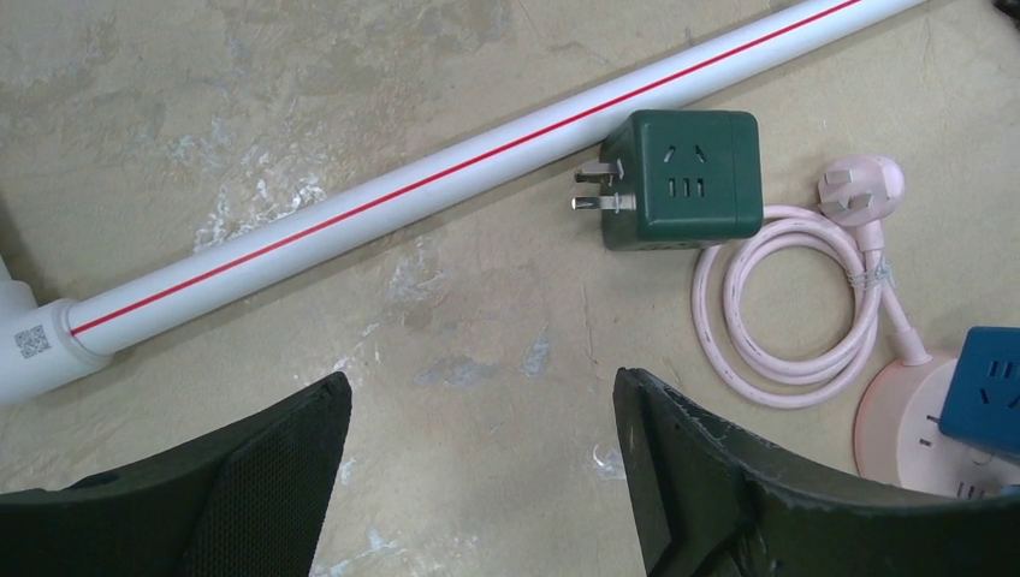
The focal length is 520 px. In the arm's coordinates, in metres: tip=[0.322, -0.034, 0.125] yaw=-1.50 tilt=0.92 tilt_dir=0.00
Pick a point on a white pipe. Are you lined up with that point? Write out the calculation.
White pipe: at (136, 311)
Where the gripper would land if lowered vertically: (477, 357)
Offset right in the image: about -0.144 m
Offset up in the image: about 0.020 m
Image right, in the arm's axes = (cos(yaw), sin(yaw)) = (cos(-1.50), sin(-1.50)) = (0.071, -0.997)
Image up, in the arm's axes = (-sin(yaw), cos(yaw)) = (0.997, 0.071)
Move = offset right * image right + offset up * image up = -0.144 * (0.071, -0.997) + 0.020 * (0.997, 0.071) = (0.010, 0.145) m
Goal = tip + move = (0.322, -0.034) + (0.010, 0.145) = (0.332, 0.111) m
Length of the move = sqrt(0.010^2 + 0.145^2) = 0.145 m
Lined up (within 0.02 m)? 0.145 >= 0.02, so no
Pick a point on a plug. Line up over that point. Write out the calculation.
Plug: at (674, 173)
Where the gripper would land if lowered vertically: (477, 357)
Offset right in the image: about 0.080 m
Offset up in the image: about 0.080 m
Image right, in the arm's axes = (cos(yaw), sin(yaw)) = (cos(-1.50), sin(-1.50)) = (0.071, -0.997)
Image up, in the arm's axes = (-sin(yaw), cos(yaw)) = (0.997, 0.071)
Move = offset right * image right + offset up * image up = 0.080 * (0.071, -0.997) + 0.080 * (0.997, 0.071) = (0.085, -0.074) m
Goal = tip + move = (0.322, -0.034) + (0.085, -0.074) = (0.407, -0.108) m
Length of the move = sqrt(0.085^2 + (-0.074)^2) = 0.113 m
Lined up to begin with (within 0.02 m)? 0.113 >= 0.02, so no
